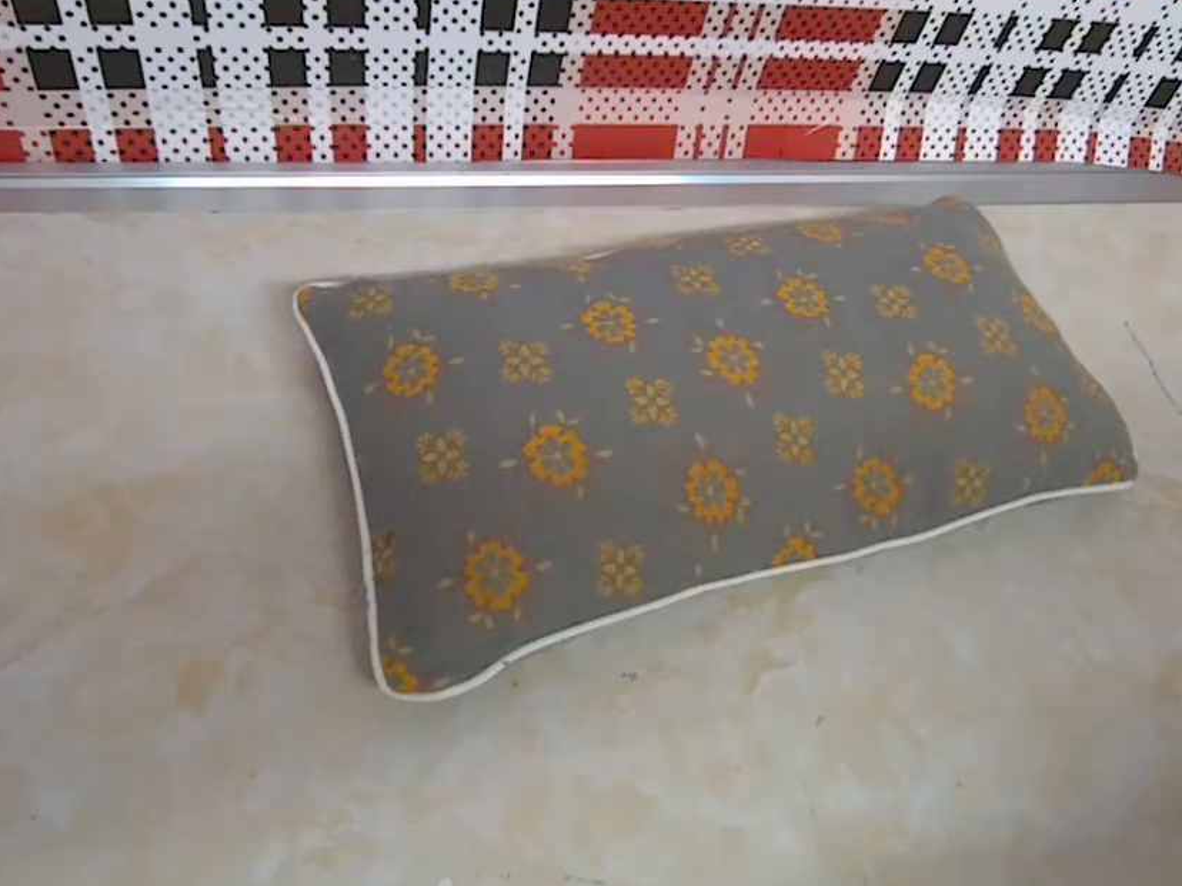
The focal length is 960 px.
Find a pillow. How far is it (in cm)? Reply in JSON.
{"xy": [641, 423], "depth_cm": 37.5}
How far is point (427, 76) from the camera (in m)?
0.528
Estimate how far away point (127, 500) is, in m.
0.379
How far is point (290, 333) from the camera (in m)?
0.441
